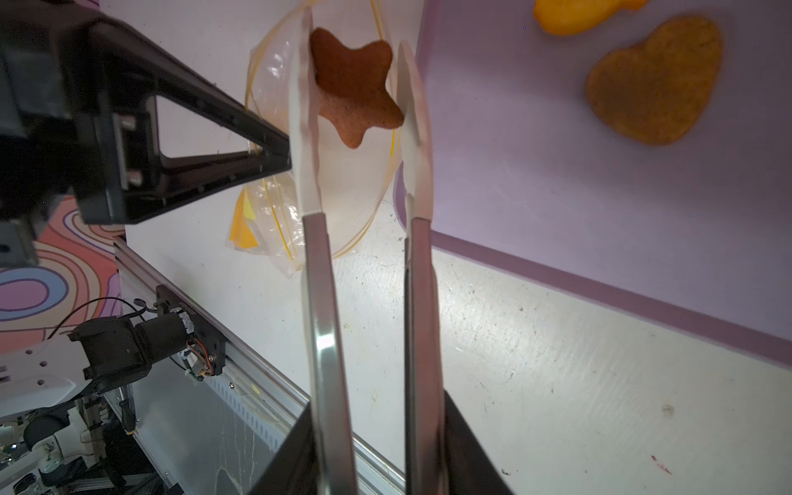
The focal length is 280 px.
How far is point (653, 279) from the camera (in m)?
0.161
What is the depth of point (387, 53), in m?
0.126
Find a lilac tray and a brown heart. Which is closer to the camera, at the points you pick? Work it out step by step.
Lilac tray: at (557, 172), depth ≈ 17.4 cm
Brown heart: at (652, 81), depth ≈ 14.0 cm
Comparison: 14.0 < 17.4
Answer: brown heart
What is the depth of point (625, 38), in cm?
15.0
